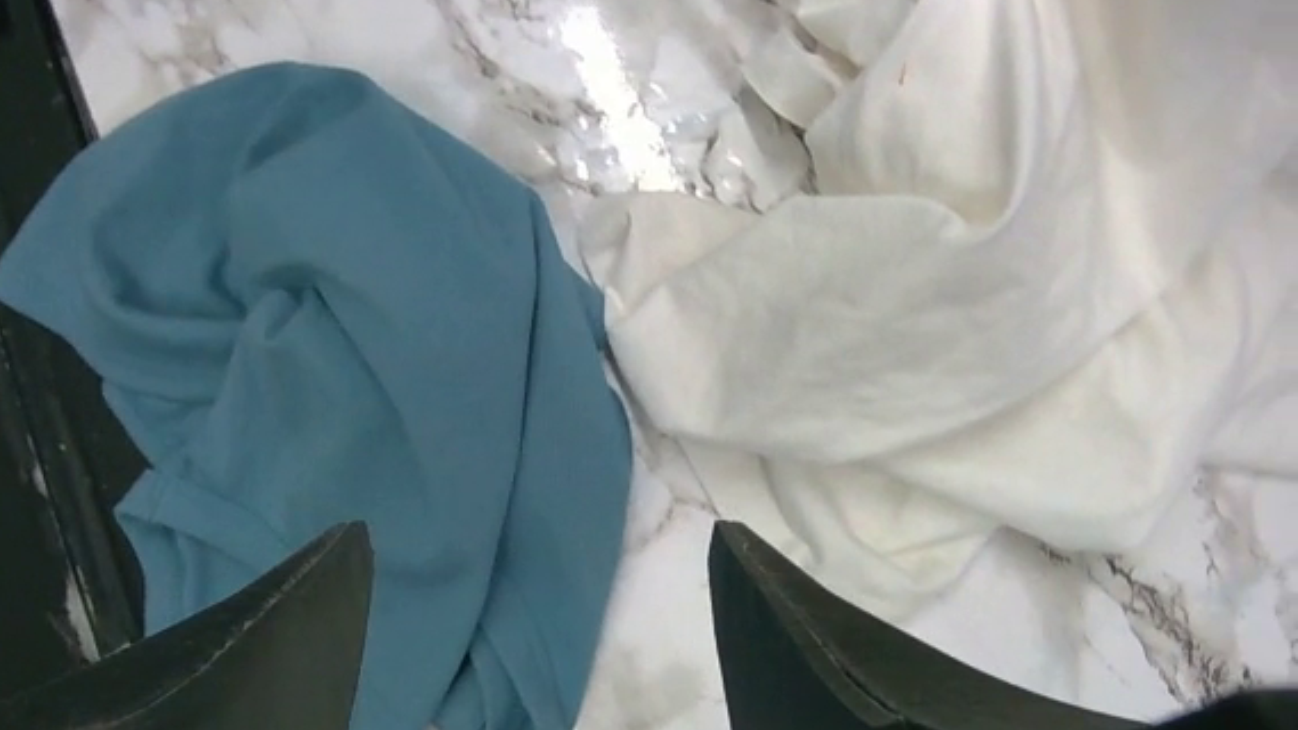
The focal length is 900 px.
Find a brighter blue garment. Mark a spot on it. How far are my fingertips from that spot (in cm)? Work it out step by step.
Where the fingertips would meet: pixel (537, 543), depth: about 14.9 cm
Brighter blue garment: pixel (331, 318), depth: about 30.9 cm
Forward = object depth - fingertip depth = 30.9 - 14.9 = 16.0 cm
Right of the fingertips: about -7.8 cm
Down from the fingertips: about -5.6 cm
Total distance = sqrt(forward^2 + right^2 + down^2) = sqrt(16.0^2 + (-7.8)^2 + (-5.6)^2) = 18.7 cm
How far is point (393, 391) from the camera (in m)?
0.30
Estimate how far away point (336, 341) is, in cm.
30.6
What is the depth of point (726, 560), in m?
0.13
